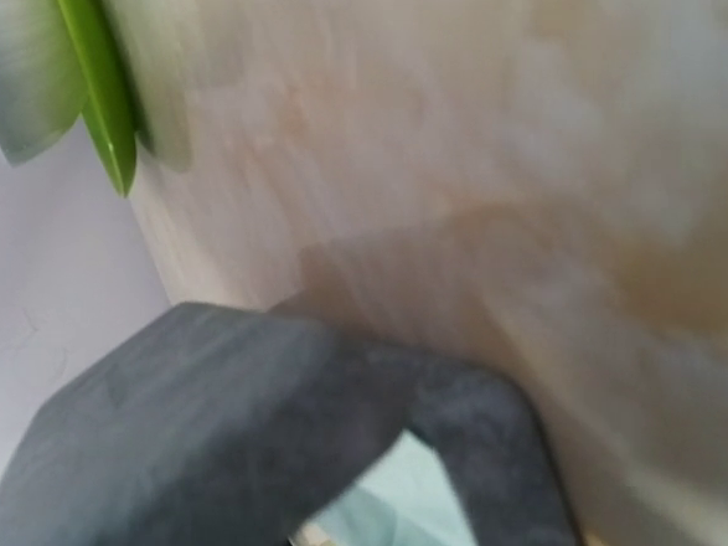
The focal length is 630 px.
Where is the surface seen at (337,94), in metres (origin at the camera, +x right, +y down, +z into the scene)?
(-0.004, -0.029, 0.102)

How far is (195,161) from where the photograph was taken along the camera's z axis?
0.220m

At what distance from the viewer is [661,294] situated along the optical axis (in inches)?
2.32

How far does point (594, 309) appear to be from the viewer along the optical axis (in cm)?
6.9

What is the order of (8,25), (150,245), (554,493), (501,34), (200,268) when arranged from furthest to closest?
(150,245) > (200,268) > (8,25) > (554,493) > (501,34)

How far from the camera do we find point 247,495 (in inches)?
2.77

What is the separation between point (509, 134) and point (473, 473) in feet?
0.146

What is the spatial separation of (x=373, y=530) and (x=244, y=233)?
98 mm

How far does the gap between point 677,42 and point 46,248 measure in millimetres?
580

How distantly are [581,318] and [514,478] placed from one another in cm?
2.7

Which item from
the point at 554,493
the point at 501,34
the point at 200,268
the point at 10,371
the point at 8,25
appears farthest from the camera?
the point at 10,371

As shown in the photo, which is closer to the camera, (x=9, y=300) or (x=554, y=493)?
(x=554, y=493)

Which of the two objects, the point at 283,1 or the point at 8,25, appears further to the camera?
the point at 8,25

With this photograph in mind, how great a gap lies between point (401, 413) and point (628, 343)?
0.102 feet

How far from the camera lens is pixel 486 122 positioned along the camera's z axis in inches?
2.83

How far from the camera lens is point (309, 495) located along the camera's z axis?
73mm

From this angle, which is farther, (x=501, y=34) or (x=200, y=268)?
(x=200, y=268)

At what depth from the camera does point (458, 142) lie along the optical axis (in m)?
0.078

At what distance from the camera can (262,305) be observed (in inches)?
8.66

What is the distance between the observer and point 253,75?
13.2 centimetres

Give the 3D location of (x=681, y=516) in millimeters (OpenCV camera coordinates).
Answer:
(38, 29, 69)

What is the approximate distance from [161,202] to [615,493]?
0.312 m

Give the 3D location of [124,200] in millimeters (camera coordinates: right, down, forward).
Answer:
(-219, -66, 557)
